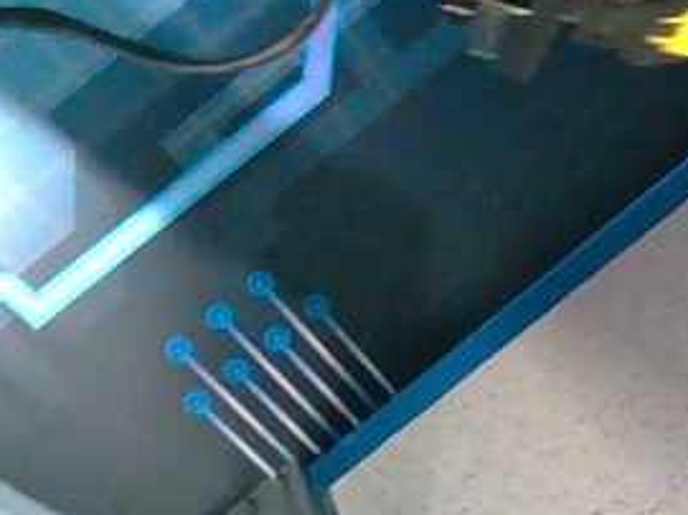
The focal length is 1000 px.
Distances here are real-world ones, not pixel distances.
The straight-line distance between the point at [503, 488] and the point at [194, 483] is 28 cm.
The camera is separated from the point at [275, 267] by 72 cm.
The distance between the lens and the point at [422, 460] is 65 cm.
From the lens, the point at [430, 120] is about 71 cm away.
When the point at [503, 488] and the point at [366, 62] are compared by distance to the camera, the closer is the point at [503, 488].
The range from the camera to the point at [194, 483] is 76 cm.
